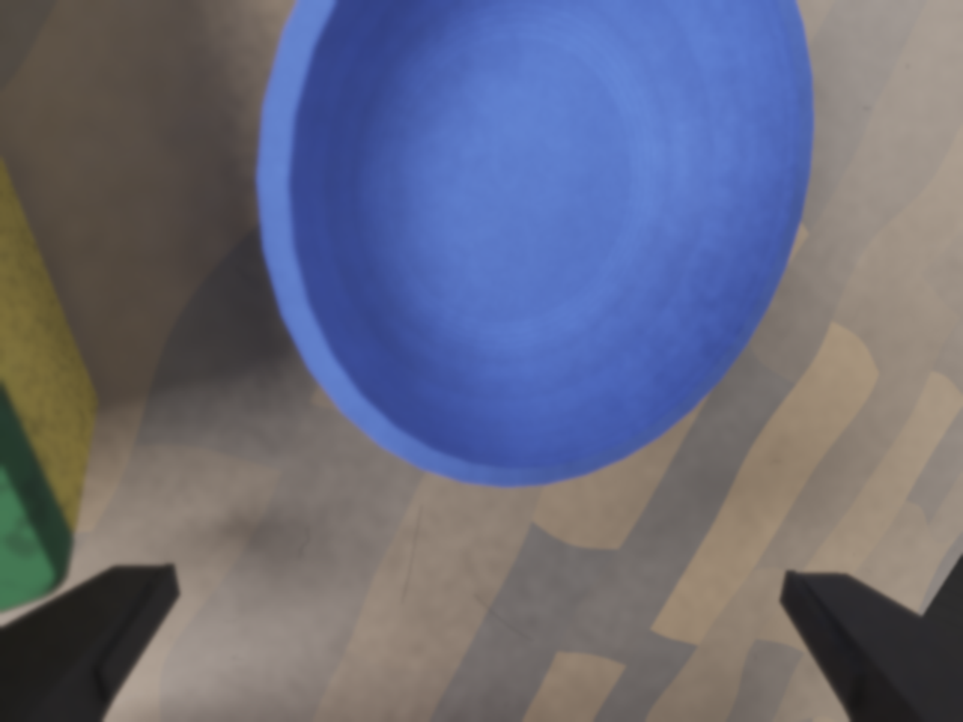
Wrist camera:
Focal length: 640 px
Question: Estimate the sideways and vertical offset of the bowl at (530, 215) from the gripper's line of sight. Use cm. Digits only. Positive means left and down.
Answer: -0.8, -4.3

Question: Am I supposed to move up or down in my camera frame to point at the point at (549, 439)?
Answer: up

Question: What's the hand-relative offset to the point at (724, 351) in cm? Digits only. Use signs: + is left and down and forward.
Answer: -4.0, -2.2, 2.9

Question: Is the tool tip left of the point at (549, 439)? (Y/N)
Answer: Y.

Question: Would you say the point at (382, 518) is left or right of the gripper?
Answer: left

